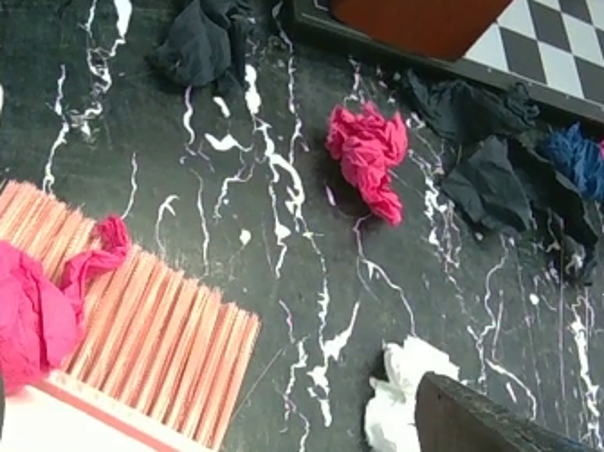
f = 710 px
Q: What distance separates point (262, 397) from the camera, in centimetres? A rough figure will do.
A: 29 cm
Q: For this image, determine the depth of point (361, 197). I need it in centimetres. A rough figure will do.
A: 37 cm
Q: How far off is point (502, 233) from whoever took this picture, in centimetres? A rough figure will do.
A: 43 cm
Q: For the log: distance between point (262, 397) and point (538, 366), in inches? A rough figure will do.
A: 7 in
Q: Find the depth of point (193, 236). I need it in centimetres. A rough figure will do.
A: 31 cm
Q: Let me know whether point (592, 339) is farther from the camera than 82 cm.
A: no
